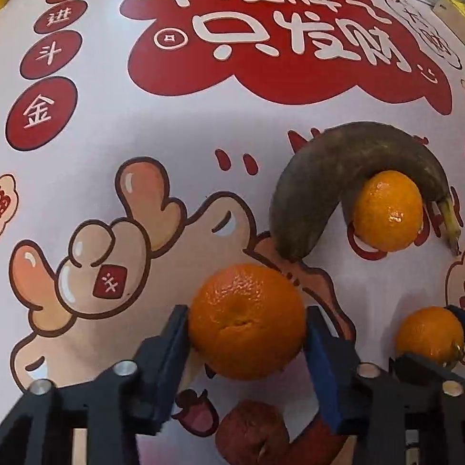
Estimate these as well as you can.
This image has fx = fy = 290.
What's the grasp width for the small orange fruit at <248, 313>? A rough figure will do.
4 cm
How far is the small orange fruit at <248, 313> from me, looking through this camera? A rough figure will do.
10 cm
